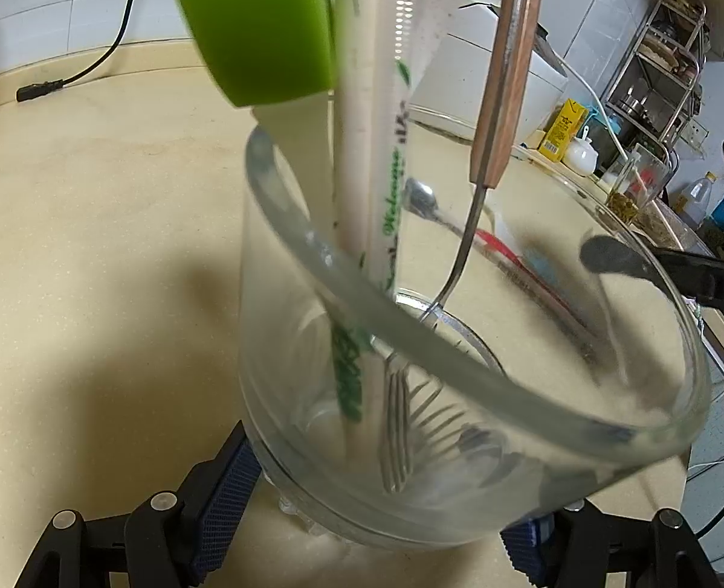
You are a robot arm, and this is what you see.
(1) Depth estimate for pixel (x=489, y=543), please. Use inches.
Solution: About 4.5 in.
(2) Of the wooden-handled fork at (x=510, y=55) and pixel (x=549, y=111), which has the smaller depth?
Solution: The wooden-handled fork at (x=510, y=55).
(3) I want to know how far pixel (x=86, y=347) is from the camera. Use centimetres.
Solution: About 12.2 cm.
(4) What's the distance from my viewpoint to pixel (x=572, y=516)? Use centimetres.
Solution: About 6.2 cm.
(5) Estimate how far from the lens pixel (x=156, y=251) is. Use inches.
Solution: About 6.7 in.
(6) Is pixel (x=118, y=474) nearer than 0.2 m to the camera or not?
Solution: Yep.
